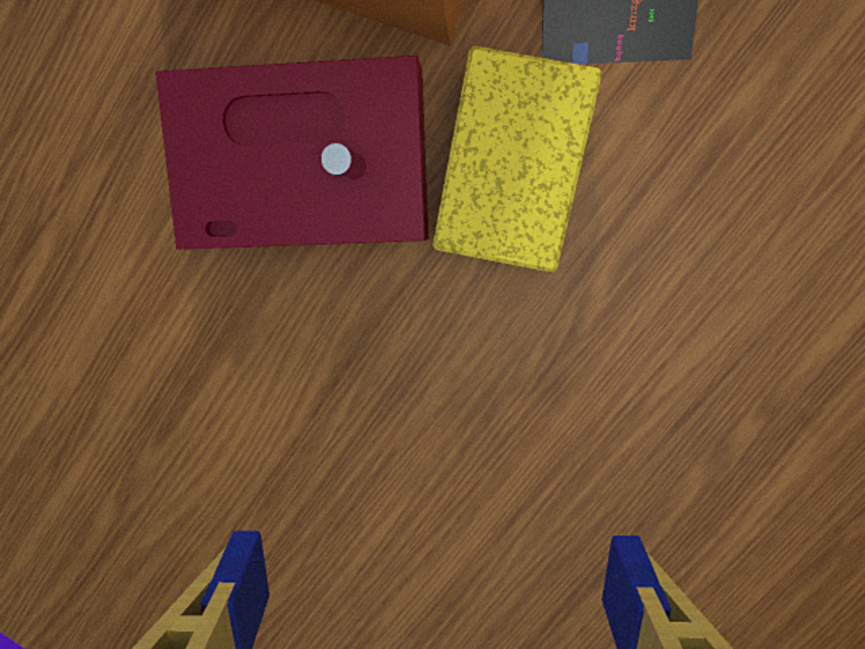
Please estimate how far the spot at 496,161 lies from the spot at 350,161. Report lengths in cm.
7

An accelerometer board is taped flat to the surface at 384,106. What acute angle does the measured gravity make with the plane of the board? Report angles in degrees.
90

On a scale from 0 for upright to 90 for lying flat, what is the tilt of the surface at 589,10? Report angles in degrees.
79

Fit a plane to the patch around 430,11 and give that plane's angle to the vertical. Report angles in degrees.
0

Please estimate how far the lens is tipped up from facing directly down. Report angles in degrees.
11

